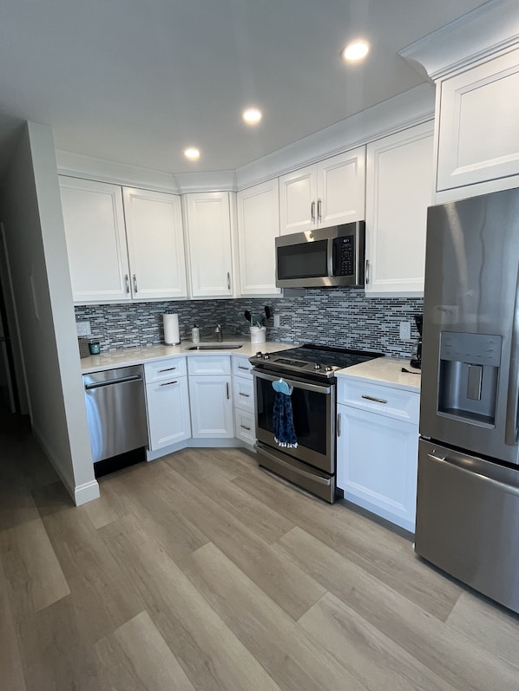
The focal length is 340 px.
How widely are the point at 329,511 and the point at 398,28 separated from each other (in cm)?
248

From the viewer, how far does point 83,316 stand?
2986 millimetres

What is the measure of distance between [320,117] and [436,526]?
2.36 metres

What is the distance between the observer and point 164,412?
9.48 feet

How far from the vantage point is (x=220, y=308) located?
3846 mm

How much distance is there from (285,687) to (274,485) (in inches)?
50.8

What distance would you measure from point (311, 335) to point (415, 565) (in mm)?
1778

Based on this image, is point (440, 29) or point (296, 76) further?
point (296, 76)

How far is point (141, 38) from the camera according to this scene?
1353 mm

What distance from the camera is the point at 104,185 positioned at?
8.81 feet

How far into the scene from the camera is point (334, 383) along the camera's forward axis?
2.13 meters

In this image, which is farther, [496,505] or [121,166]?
[121,166]

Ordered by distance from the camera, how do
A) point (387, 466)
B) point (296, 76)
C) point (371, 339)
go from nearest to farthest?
point (296, 76) → point (387, 466) → point (371, 339)

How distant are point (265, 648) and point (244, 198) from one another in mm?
3012

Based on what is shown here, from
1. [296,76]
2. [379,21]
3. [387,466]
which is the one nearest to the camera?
[379,21]

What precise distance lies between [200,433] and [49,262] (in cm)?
181

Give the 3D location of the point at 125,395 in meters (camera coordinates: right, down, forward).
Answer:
(-1.04, 0.39, 2.65)

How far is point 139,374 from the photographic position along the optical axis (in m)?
2.71

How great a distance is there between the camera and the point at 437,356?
153 cm

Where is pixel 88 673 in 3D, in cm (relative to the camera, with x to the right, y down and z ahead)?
(-65, 125, 130)

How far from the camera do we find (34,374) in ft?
10.5

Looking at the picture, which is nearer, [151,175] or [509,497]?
[509,497]

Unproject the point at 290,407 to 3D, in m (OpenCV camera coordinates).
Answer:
(0.21, 0.43, 2.37)
